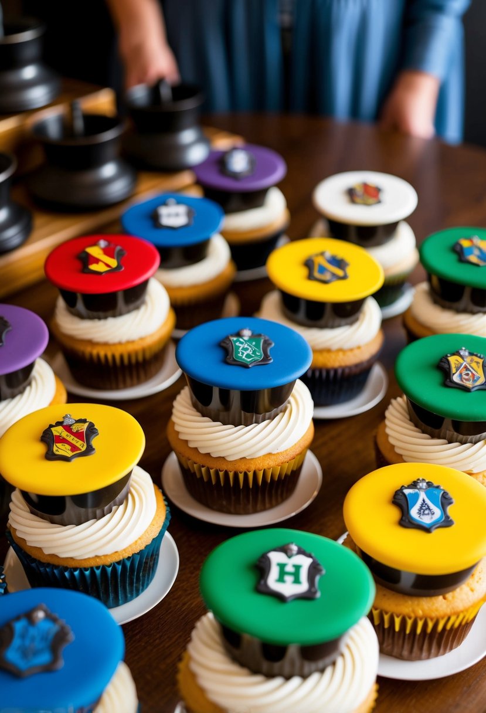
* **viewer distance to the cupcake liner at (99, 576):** 55.1 centimetres
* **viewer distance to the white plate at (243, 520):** 61.0 centimetres
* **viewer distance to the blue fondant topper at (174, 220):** 72.7 centimetres
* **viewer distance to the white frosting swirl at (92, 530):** 55.0 centimetres
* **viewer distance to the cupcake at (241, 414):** 59.7 centimetres
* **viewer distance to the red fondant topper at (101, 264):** 66.6 centimetres
